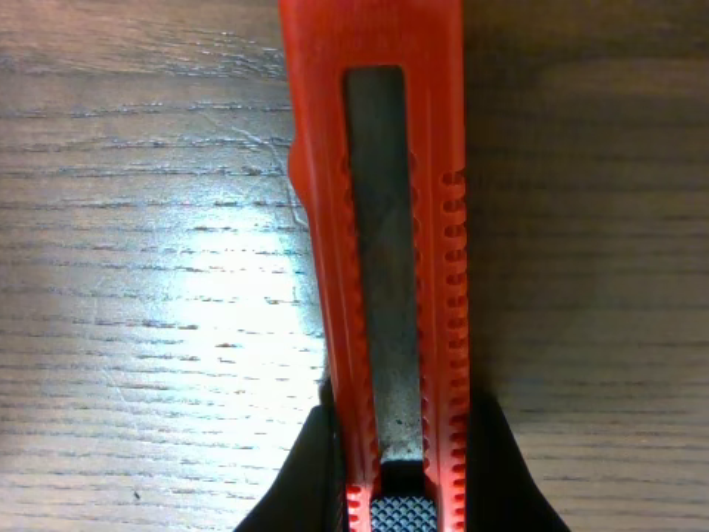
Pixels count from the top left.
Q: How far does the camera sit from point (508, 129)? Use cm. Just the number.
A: 7.3
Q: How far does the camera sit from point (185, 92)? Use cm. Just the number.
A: 7.7
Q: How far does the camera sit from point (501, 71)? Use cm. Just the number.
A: 7.0
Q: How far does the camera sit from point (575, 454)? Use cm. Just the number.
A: 9.9
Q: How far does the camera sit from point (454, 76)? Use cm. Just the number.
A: 6.3
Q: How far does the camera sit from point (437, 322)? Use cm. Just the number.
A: 7.5
